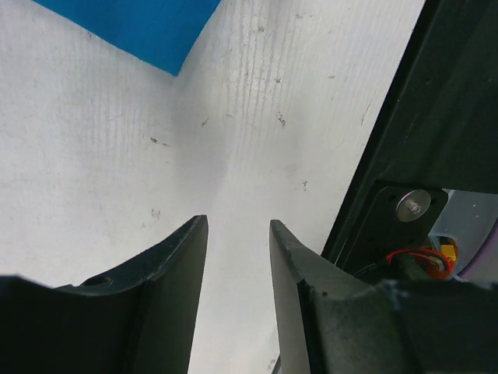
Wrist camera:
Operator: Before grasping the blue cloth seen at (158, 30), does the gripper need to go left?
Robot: yes
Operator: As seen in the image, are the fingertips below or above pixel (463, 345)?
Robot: above
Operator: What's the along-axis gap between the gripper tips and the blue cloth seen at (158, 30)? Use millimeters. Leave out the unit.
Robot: 76
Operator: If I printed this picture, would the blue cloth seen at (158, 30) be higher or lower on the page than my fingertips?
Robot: higher
